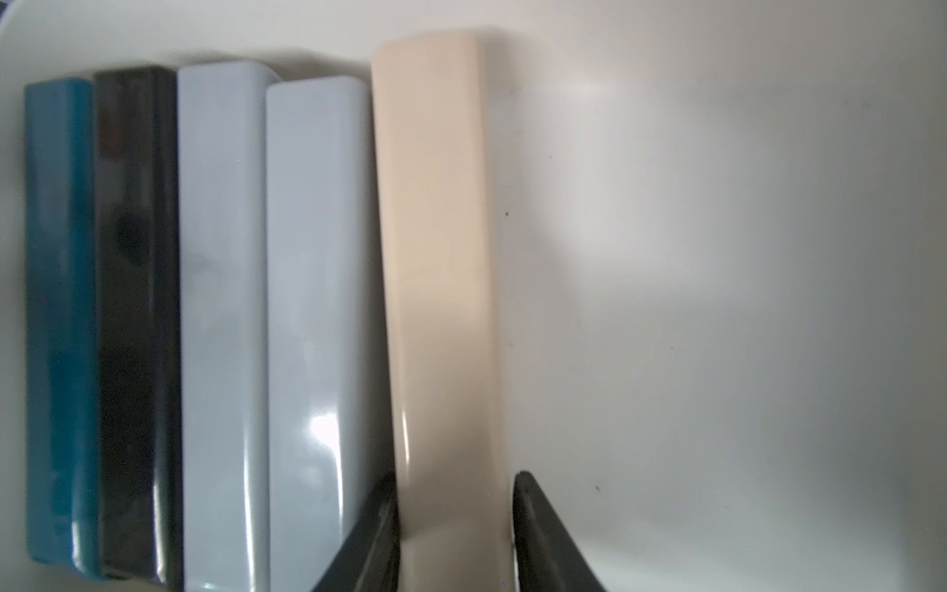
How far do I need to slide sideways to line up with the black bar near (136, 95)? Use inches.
Left 3 inches

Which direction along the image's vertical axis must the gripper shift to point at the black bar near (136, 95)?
Up

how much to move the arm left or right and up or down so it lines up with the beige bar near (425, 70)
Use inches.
Left 0 inches, up 4 inches

